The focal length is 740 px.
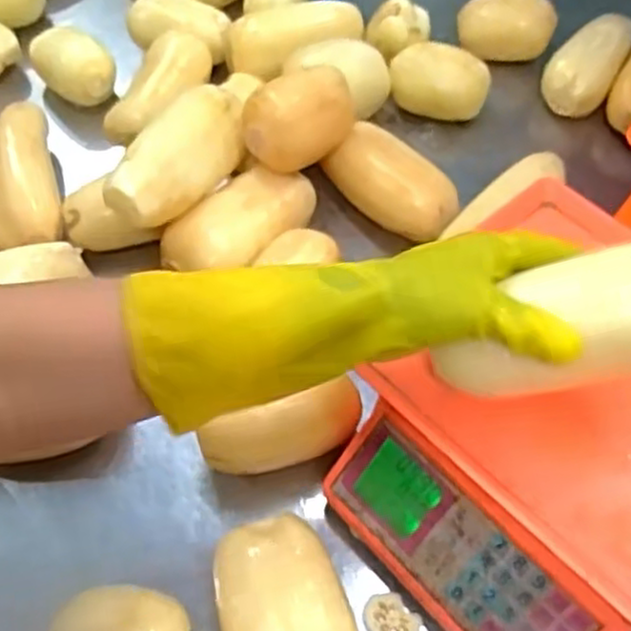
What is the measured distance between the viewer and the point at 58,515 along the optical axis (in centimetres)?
55.3

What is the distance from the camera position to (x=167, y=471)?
57.2 cm

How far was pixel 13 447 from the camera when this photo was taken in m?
0.356

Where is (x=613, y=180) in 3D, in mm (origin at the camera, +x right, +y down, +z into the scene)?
(308, -136, 762)

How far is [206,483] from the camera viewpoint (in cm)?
56.2

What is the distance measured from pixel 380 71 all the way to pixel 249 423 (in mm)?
398

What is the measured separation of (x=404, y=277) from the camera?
392 millimetres

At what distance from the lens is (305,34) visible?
77.1 centimetres

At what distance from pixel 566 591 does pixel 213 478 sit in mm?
270

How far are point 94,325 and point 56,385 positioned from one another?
0.033m

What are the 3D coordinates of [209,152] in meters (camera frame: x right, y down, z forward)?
(-0.085, -0.129, 0.623)

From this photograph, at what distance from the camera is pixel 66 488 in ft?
1.850

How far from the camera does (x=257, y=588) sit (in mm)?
467

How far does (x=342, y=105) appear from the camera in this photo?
64.5 cm

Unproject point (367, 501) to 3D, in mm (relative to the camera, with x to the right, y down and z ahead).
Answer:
(37, 133, 509)

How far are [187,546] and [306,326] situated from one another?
0.242 meters

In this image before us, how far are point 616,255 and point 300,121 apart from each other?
0.995 ft
